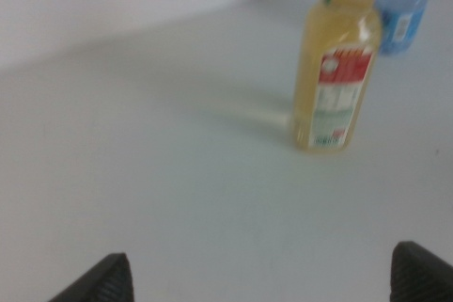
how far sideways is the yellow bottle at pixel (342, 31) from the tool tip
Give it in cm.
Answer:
Right by 6.6 centimetres
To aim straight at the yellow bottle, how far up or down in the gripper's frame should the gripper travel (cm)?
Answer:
Up by 4.8 centimetres
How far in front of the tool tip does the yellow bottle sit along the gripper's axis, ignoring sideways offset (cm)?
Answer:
24.4 centimetres
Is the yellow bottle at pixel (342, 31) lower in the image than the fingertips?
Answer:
No
